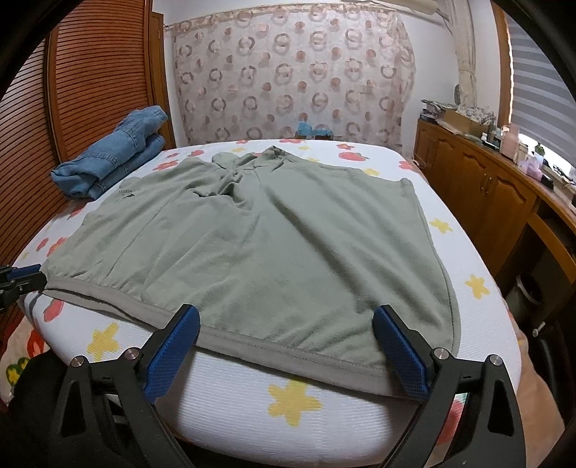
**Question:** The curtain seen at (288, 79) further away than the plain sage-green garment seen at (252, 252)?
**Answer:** Yes.

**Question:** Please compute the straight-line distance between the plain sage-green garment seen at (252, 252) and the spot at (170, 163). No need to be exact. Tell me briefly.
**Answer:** Looks like 392mm.

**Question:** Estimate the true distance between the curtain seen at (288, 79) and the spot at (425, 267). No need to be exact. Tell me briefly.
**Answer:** Around 2082mm, point to point.

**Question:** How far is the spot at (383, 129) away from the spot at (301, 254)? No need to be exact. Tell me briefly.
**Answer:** Approximately 2058mm.

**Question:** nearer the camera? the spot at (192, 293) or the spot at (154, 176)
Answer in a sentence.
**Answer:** The spot at (192, 293) is closest.

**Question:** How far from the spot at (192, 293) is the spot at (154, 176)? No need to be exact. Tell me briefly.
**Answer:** Approximately 264mm.

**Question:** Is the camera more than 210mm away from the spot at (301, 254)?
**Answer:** No.

